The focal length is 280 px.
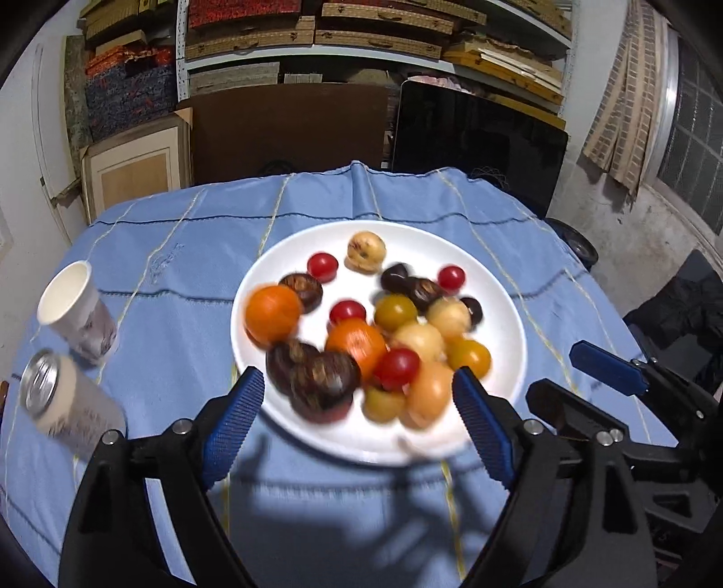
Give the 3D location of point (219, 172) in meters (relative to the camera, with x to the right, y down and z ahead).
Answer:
(-0.590, -0.541, 1.000)

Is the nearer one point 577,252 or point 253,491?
point 253,491

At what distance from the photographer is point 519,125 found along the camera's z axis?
950mm

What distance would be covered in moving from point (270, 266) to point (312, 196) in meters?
0.210

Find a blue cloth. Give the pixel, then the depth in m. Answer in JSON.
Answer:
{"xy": [181, 253], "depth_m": 0.304}

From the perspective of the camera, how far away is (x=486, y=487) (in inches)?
6.16

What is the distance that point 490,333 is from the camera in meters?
0.244

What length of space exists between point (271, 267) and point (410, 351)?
0.155m

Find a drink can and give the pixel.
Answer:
(63, 402)

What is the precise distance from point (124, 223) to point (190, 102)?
84.6 centimetres

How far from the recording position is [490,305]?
0.260 meters

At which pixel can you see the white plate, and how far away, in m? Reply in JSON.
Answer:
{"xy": [505, 311], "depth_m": 0.245}

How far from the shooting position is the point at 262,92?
2.730 ft

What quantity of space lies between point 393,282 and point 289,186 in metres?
0.280

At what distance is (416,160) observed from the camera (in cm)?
106.9

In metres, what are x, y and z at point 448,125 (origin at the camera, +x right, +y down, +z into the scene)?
(0.379, -0.721, 0.955)

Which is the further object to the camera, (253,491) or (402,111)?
(402,111)

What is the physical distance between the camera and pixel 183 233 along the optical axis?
334mm

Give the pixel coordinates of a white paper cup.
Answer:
[77, 311]

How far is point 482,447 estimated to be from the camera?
0.255 ft

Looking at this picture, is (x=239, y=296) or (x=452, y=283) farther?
(x=452, y=283)
